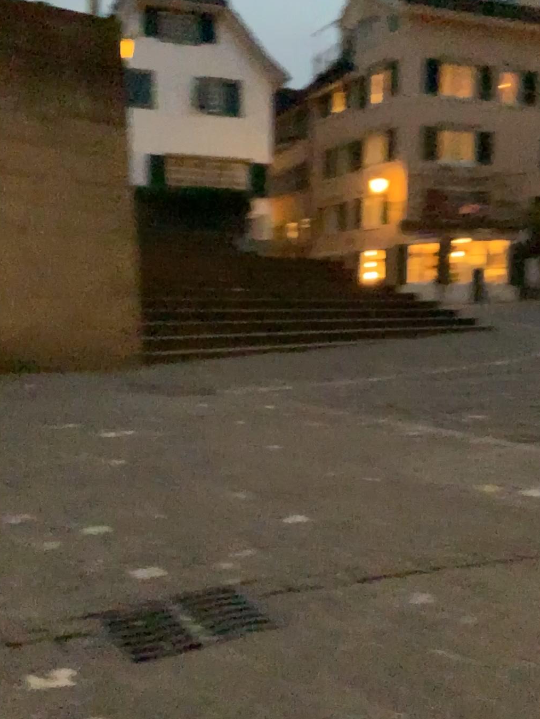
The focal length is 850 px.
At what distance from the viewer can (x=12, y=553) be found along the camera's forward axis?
310cm

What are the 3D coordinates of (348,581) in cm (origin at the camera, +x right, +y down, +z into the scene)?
(26, 74, 281)

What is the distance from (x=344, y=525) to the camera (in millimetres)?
3452

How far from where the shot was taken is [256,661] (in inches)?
86.6

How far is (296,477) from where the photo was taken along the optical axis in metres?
4.19

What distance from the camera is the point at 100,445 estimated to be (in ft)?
15.6

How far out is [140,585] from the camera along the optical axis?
282 cm

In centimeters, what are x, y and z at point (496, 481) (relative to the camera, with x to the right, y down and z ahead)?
(110, 60, 412)

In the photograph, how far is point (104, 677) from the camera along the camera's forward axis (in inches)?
83.6

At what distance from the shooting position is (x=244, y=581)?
285 cm

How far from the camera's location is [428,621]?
2412mm
